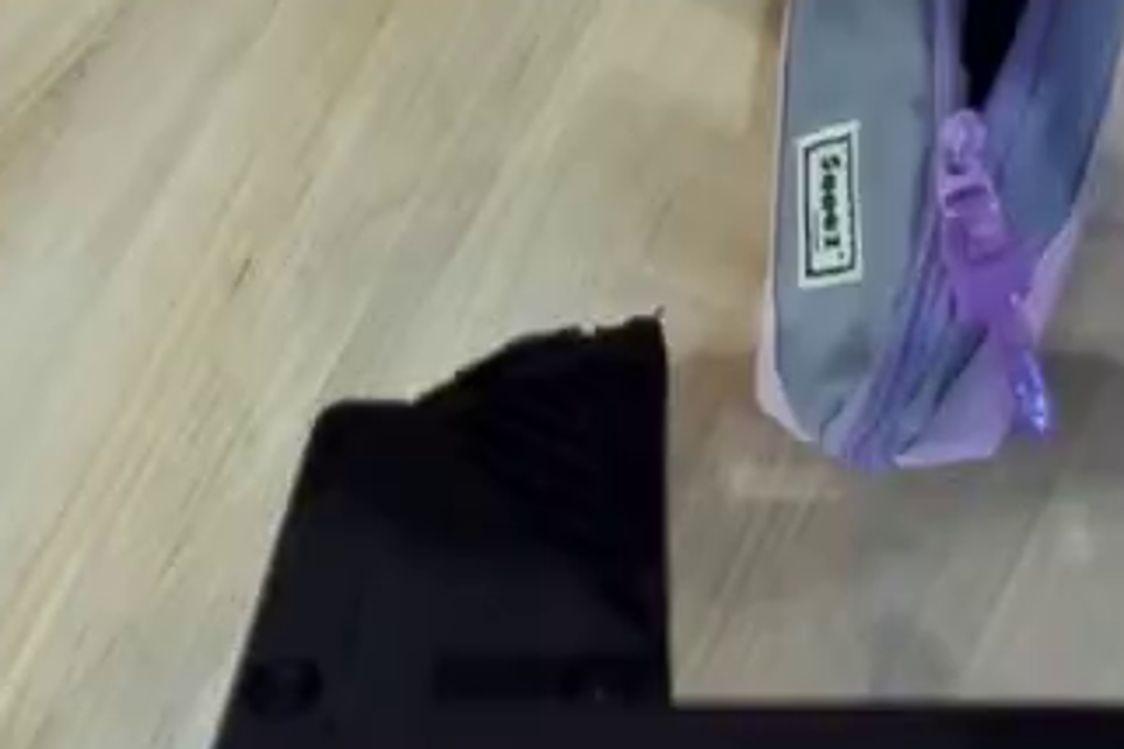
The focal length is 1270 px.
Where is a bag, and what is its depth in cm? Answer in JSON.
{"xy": [933, 334], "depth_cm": 28.5}
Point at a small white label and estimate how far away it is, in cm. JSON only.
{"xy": [831, 264], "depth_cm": 30.8}
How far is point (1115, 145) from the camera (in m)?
0.367
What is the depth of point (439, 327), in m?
0.377
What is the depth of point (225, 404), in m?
0.379
